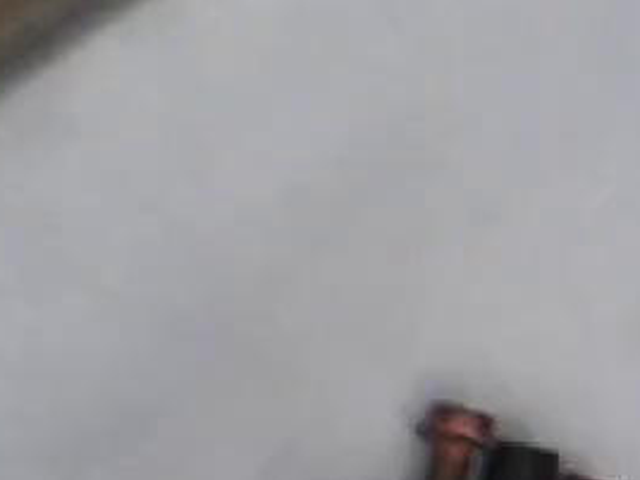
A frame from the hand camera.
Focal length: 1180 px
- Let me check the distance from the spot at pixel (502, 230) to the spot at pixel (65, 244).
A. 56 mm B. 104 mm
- B
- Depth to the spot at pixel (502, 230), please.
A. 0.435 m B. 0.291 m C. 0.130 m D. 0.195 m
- B
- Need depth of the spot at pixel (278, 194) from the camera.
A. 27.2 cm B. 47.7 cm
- A
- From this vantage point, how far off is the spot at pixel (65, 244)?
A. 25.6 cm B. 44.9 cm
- A
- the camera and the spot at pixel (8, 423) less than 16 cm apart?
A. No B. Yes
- A
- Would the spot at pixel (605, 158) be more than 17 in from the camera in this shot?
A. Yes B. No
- B
